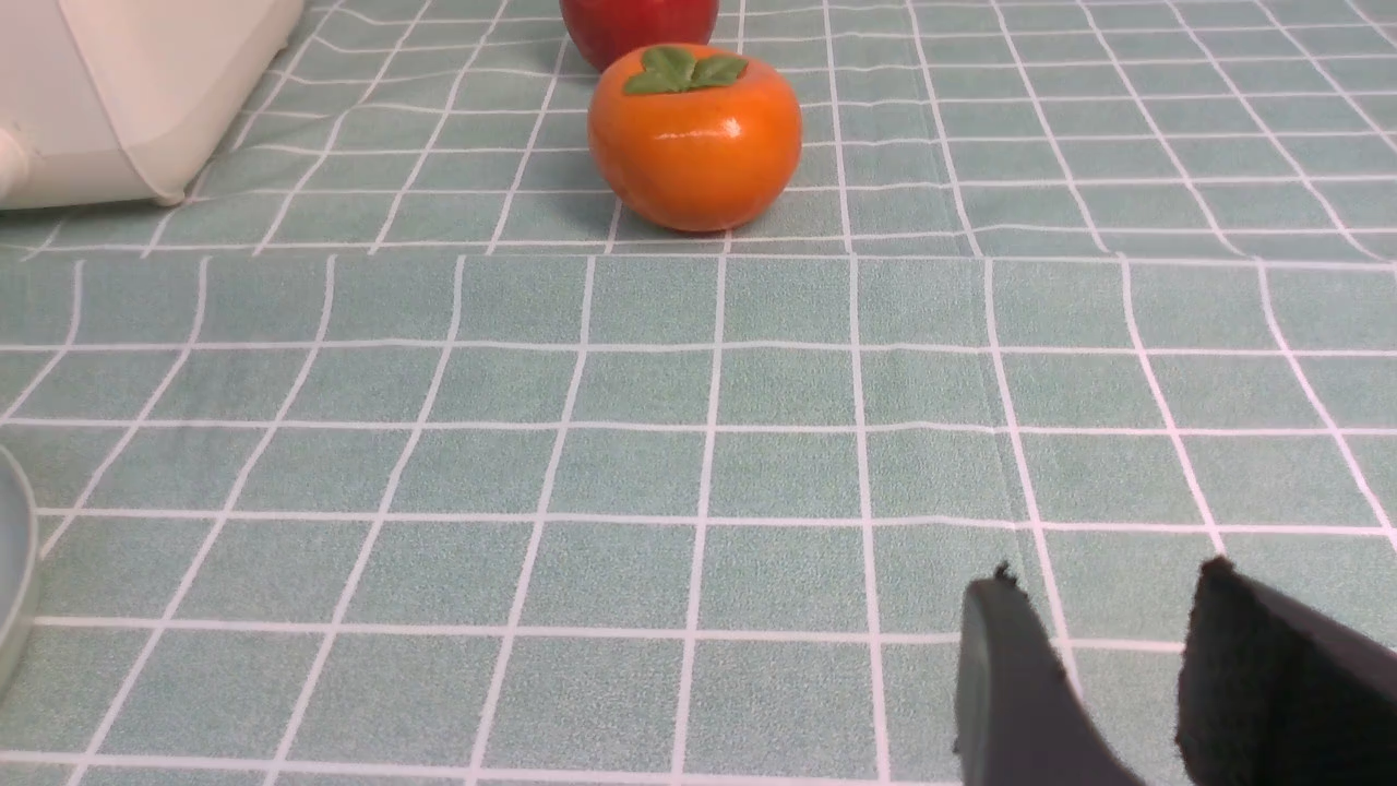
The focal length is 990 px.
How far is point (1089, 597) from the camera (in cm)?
27.0
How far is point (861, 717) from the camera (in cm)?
24.9
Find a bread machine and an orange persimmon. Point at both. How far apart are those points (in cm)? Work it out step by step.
Bread machine: at (130, 87), depth ≈ 38.4 cm
Orange persimmon: at (696, 138), depth ≈ 36.3 cm
Gap in the image plane ≈ 22.1 cm
Depth gap = 38.4 - 36.3 = 2.1 cm
Distance = sqrt(gap in the image plane^2 + depth gap^2) = sqrt(22.1^2 + 2.1^2) = 22.2 cm
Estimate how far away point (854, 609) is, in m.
0.272
